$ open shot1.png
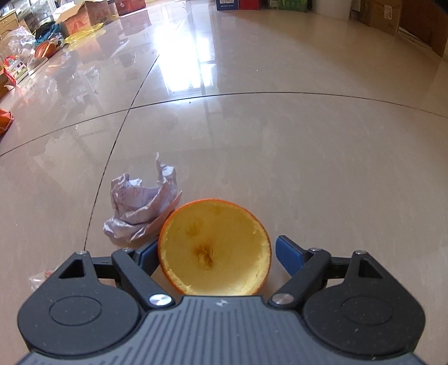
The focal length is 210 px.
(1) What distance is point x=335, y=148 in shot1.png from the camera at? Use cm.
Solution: 22.0 cm
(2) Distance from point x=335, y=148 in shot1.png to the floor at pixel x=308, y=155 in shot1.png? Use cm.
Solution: 4.0 cm
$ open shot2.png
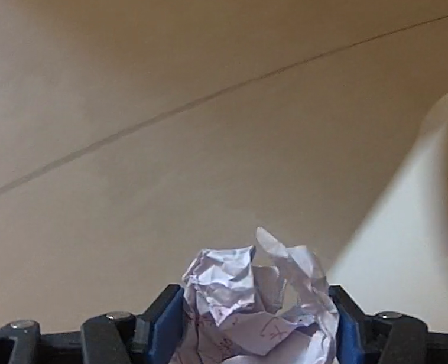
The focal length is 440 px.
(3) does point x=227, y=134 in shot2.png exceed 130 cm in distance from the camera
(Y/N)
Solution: N
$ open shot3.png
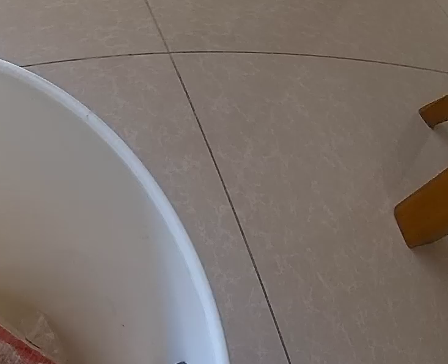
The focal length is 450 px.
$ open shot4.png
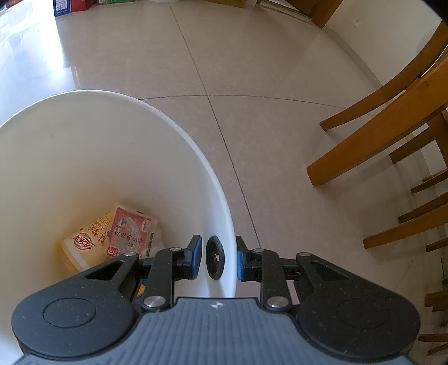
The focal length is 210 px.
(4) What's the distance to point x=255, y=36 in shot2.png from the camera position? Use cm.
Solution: 65.3 cm
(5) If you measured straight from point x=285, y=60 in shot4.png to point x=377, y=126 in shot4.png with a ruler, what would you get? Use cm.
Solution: 65.1 cm
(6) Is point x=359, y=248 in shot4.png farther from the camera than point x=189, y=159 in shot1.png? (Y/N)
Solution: Y
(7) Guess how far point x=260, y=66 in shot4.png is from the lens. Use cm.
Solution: 71.1 cm
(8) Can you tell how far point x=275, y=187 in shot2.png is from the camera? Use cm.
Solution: 51.6 cm
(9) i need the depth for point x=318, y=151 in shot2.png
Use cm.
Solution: 55.3 cm
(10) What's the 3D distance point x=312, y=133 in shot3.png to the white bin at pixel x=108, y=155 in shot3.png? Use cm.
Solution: 47.9 cm
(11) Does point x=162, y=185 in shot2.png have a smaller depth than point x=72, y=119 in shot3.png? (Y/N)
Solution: N
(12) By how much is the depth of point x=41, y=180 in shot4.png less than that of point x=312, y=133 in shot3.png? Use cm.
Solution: 43.5 cm
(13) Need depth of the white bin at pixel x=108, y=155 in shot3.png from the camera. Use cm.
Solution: 14.6 cm
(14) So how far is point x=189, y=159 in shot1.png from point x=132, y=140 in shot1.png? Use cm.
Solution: 9.3 cm
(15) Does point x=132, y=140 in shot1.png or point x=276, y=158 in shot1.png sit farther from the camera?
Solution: point x=132, y=140 in shot1.png
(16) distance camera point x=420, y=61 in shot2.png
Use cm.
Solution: 68.7 cm
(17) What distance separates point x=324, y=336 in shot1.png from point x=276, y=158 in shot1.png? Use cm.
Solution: 19.4 cm
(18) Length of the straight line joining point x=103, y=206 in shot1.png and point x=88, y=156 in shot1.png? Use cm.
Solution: 10.1 cm
